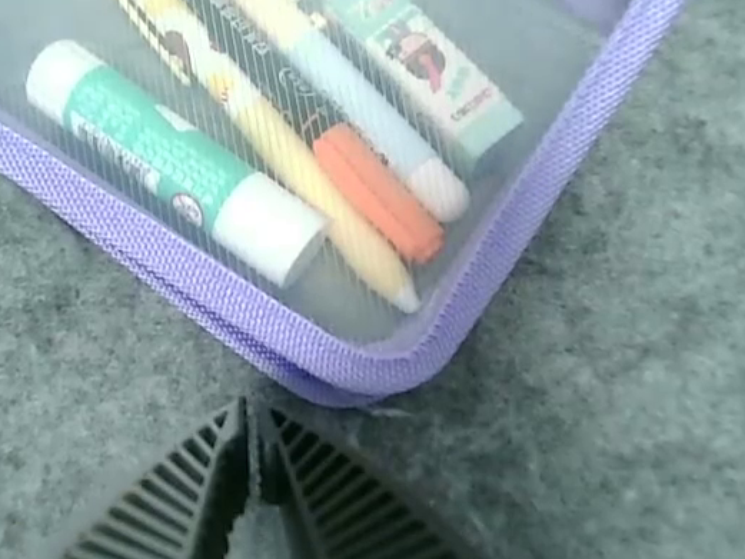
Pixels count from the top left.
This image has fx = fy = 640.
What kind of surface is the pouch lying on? A mottled grey surface
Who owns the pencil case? The photo doesn't show who owns it, so I can't tell.
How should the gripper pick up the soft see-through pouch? Gently pinch its fabric edge
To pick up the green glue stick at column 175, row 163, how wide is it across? 0.020 m
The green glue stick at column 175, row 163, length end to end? 0.084 m
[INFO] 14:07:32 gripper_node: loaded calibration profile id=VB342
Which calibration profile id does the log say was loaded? VB342
